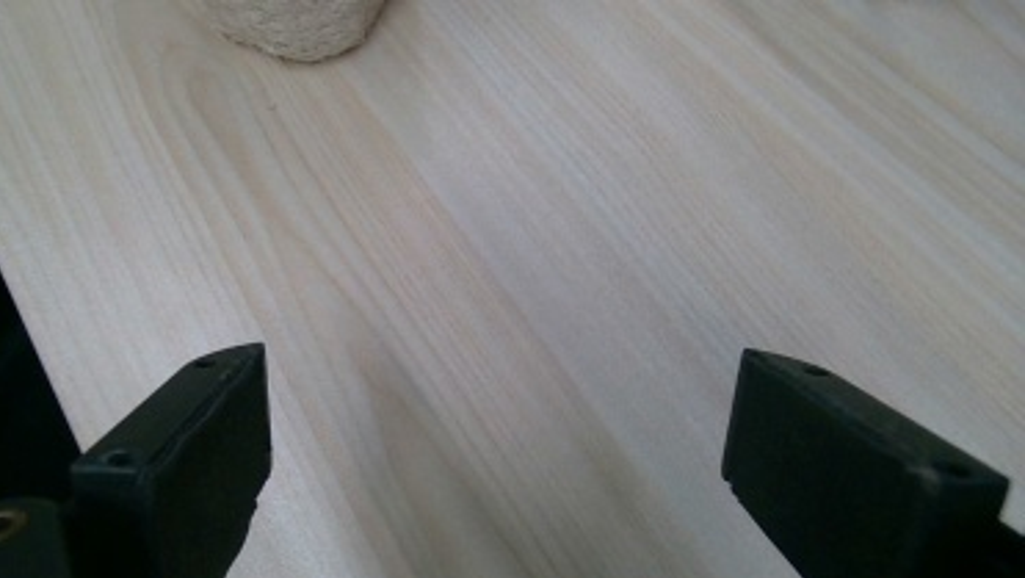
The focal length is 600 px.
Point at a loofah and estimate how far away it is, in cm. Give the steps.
Pixel: (302, 31)
Edge pixels: (214, 30), (368, 30)
Span in the image = 368 − 214 = 154 px
Real span ≈ 4.6 cm
Distance = focal length × real span ÷ span in the image = 600 × 4.6 ÷ 154 = 17.9 cm
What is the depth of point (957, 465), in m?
0.062
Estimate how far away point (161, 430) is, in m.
0.069
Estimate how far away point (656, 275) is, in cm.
14.6
